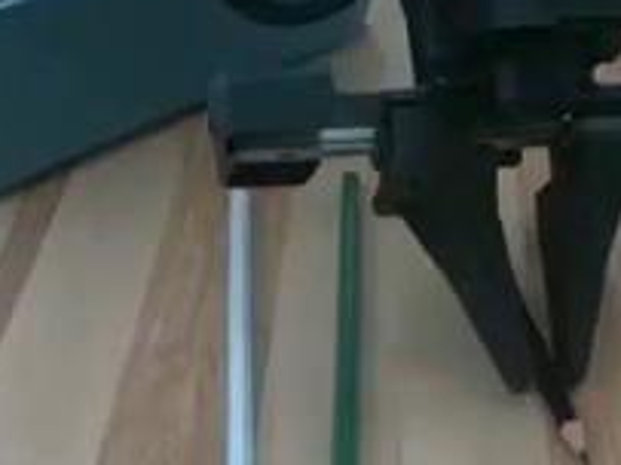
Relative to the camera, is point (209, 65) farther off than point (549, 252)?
yes
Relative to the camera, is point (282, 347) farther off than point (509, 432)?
yes
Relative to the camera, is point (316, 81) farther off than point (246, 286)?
no
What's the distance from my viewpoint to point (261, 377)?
around 32.7 centimeters
